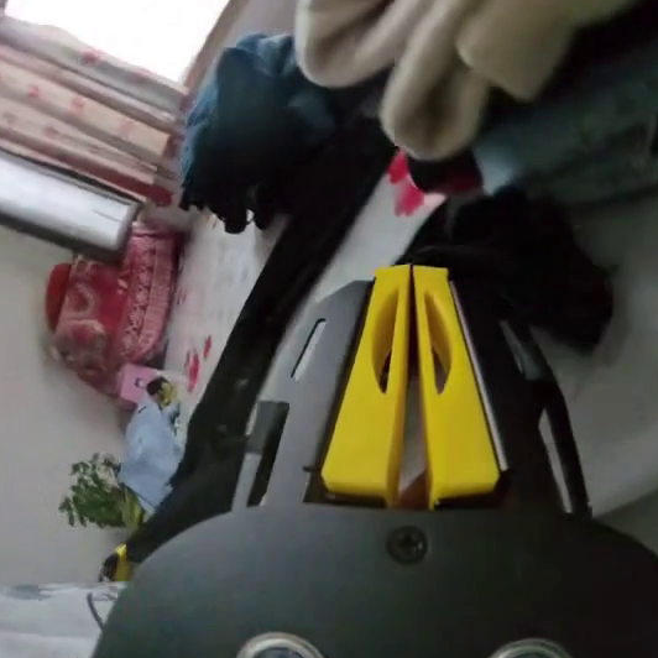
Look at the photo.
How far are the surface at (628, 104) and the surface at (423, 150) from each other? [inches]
5 inches
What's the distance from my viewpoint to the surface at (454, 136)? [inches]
8 inches
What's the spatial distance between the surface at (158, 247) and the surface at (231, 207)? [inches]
71 inches
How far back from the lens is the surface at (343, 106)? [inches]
23 inches
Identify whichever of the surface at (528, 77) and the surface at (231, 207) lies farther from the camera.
the surface at (231, 207)
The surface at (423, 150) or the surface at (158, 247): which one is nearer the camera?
the surface at (423, 150)
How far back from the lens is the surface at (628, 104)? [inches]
4 inches
